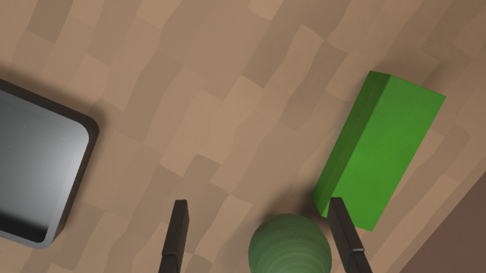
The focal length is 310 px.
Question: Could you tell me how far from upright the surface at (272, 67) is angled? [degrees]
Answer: 90

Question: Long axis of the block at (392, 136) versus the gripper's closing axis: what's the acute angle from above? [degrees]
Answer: 69

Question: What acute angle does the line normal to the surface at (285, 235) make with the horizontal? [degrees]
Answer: 26

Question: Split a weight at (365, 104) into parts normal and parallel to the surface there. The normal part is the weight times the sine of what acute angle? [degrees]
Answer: 0

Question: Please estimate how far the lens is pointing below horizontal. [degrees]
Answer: 73

